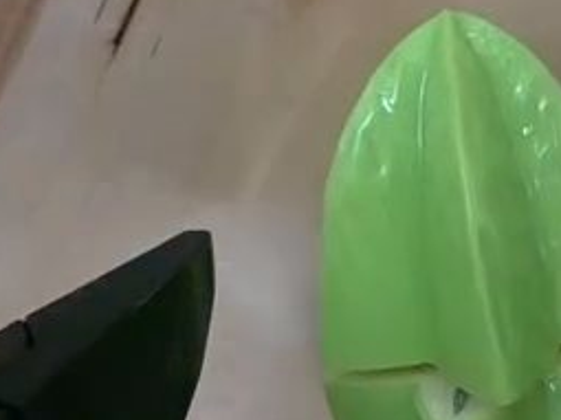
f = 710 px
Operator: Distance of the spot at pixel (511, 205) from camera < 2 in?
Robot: no
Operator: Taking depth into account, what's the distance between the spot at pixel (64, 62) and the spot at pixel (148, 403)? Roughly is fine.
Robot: 2 in
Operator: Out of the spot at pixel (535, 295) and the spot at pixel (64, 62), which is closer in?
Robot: the spot at pixel (535, 295)
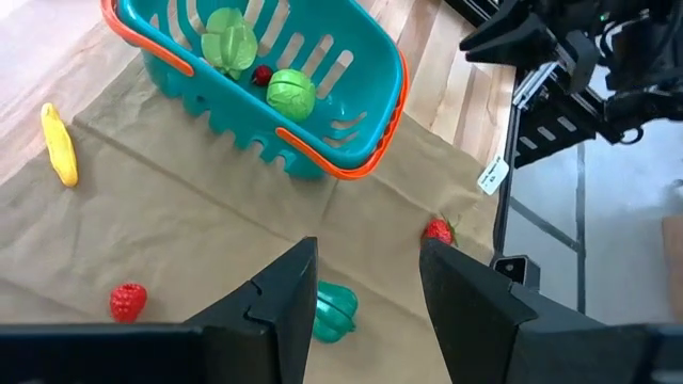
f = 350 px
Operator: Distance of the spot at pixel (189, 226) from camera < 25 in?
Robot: yes
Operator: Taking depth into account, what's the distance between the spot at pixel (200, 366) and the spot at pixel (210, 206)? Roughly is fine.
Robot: 11 in
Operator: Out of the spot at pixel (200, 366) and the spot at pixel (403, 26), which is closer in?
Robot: the spot at pixel (200, 366)
